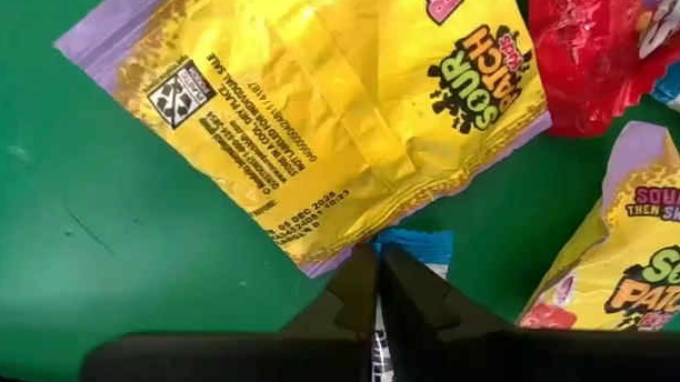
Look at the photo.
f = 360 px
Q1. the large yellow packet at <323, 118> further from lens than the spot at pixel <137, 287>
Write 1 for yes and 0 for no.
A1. 0

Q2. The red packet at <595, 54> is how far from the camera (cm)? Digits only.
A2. 8.3

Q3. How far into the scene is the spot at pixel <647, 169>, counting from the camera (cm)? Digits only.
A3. 9.1

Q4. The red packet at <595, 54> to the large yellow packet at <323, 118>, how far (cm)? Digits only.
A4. 6.5

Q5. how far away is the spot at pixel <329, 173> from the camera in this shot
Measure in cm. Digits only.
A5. 8.9

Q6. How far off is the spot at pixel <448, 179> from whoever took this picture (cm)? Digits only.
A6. 9.6

